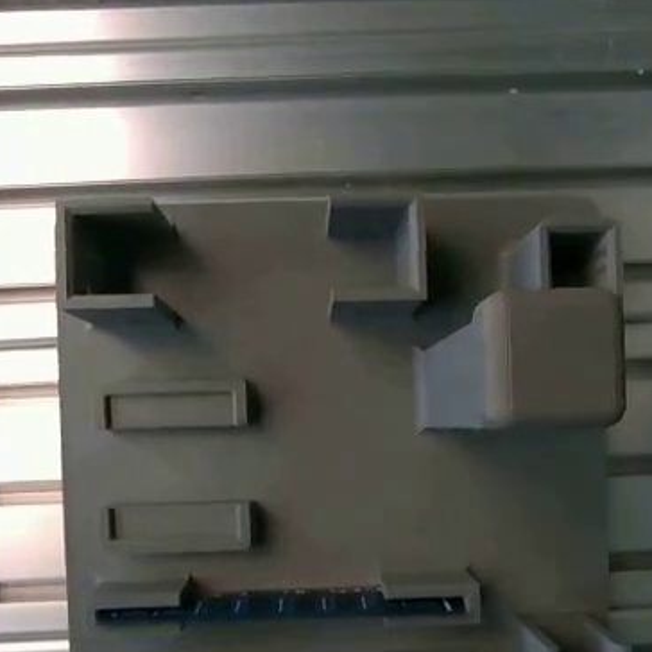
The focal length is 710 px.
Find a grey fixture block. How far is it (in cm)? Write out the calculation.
Position in the image: (188, 403)
Edge pixels: (101, 406), (246, 402)
Span in the image = sqrt((246 - 101)^2 + (406 - 402)^2) = 145 px
Actual span ≈ 5.5 cm
Distance = focal length * actual span / span in the image = 710 * 5.5 / 145 = 26.9 cm
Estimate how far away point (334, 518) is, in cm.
28.1
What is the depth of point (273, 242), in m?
0.28
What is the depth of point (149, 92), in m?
0.28
